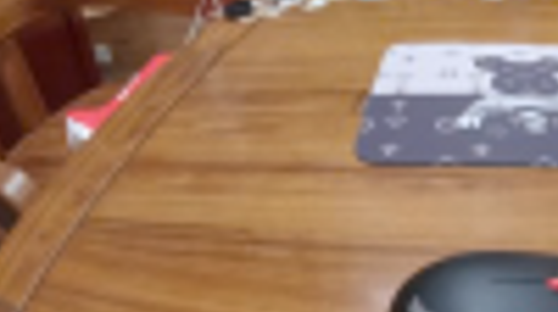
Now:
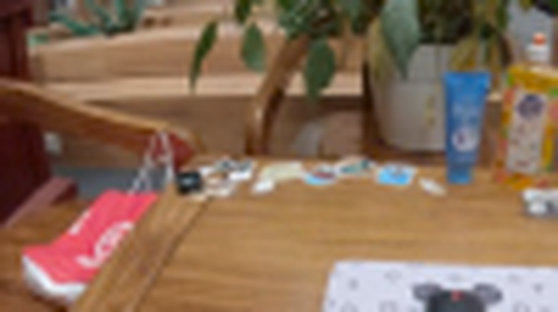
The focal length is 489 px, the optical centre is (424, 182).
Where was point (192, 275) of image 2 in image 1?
[237, 71]
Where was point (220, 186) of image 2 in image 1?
[270, 10]
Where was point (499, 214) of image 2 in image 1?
out of view
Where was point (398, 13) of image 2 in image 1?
out of view
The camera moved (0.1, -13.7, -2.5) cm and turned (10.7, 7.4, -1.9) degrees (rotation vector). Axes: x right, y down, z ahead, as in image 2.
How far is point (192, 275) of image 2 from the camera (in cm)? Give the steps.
Same point in image 1: (237, 71)
Lens distortion: too large to triangulate
Depth by eye ≈ 48.4 cm
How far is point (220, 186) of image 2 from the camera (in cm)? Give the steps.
Same point in image 1: (270, 10)
Lens distortion: too large to triangulate
Depth by eye ≈ 65.4 cm
